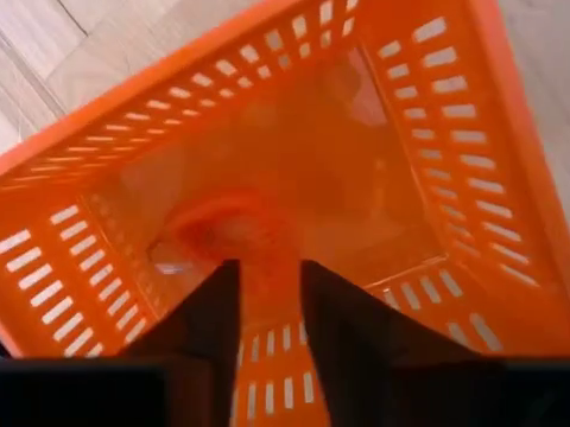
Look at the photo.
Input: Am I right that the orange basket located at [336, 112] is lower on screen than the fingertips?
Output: No.
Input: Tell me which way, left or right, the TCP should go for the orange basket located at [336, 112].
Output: Right.
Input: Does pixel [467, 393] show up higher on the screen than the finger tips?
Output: No.
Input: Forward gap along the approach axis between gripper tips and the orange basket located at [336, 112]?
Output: 4.9 centimetres.
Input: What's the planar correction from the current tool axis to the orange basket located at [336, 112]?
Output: Right 2.5 centimetres / up 4.0 centimetres.
